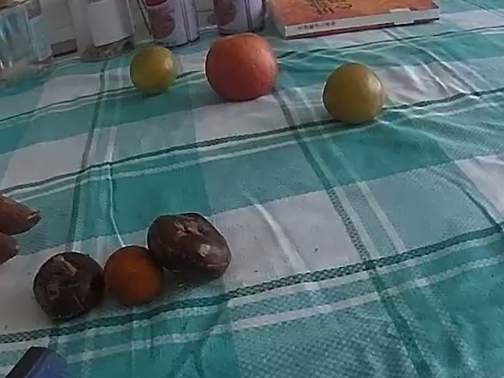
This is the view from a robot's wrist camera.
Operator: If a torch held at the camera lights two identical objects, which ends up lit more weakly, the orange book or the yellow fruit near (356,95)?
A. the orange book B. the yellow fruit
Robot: A
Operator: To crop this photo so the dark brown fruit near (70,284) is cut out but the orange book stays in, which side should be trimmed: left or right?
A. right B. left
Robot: B
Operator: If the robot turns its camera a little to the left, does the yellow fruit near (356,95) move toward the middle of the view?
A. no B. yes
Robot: A
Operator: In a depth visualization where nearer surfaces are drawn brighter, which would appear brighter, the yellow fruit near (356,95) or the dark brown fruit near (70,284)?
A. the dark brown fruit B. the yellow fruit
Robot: A
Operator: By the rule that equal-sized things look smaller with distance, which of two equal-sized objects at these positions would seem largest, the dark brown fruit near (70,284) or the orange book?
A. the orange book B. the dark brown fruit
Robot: B
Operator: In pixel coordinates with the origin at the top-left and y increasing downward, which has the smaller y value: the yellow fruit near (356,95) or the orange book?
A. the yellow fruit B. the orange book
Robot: B
